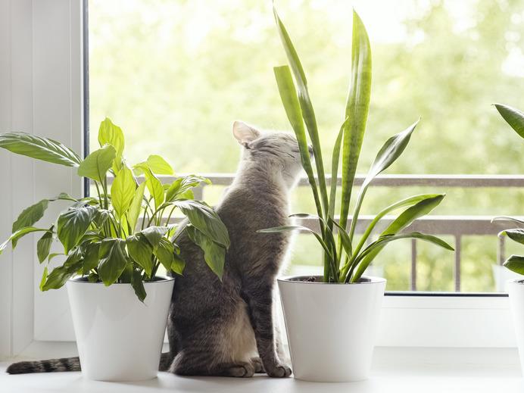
**Question:** What's the distance to the snake plant leaf at (354, 112) from the camera position? [cm]
**Answer:** 127

**Question:** How far into the scene is the gray striped cat, counting from the camera? [cm]
**Answer:** 128

**Question:** What is the distance between the camera and the potted plant at (341, 286)? [cm]
**Answer:** 122

**Question:** In this image, which is closer: the white flower pot at (331, 327) or the surface at (17, 329)?
**Answer:** white flower pot at (331, 327)

**Question:** Check whether the surface at (200, 123) lies at a greater depth than the surface at (257, 248). True or false?
**Answer:** True

**Question:** How far away from the viewer does the surface at (68, 98) sit? [cm]
**Answer:** 144

